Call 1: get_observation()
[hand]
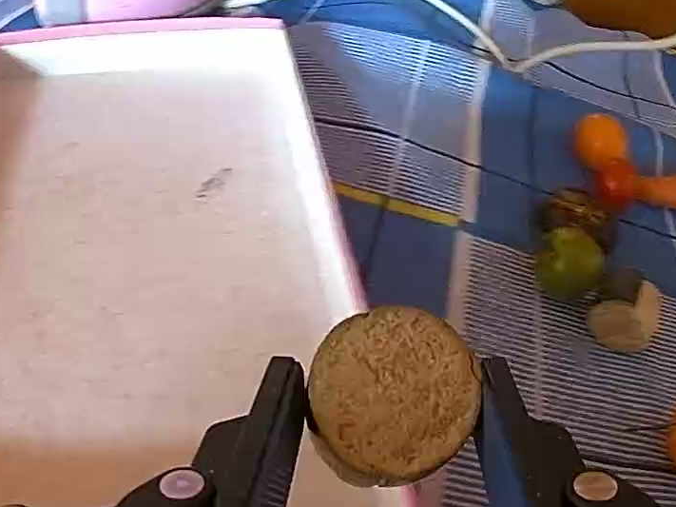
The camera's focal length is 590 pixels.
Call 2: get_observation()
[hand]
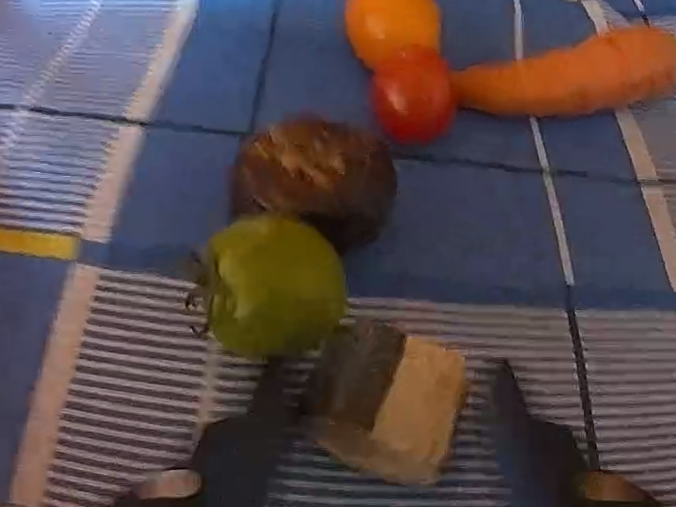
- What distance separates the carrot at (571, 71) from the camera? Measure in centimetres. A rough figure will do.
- Looks like 19 centimetres.
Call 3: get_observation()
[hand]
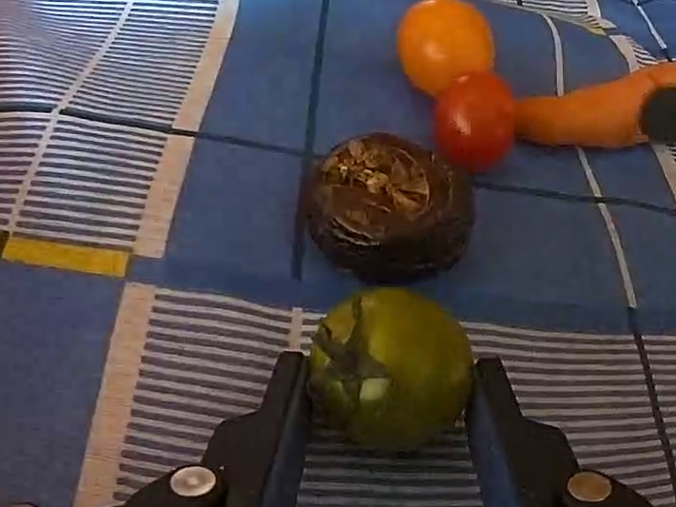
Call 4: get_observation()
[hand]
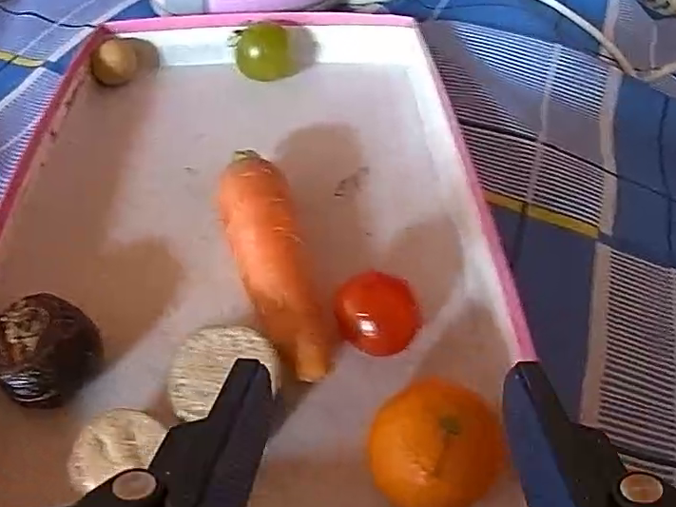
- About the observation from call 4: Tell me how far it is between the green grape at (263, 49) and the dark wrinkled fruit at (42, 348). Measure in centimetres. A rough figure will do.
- Somewhere around 19 centimetres.
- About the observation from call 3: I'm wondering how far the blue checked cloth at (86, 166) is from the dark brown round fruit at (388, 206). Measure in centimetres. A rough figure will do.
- They're about 8 centimetres apart.
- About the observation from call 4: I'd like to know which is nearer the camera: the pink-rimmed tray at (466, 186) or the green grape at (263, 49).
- The pink-rimmed tray is closer to the camera.
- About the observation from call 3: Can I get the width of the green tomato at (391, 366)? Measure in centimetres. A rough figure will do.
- Probably around 3 centimetres.
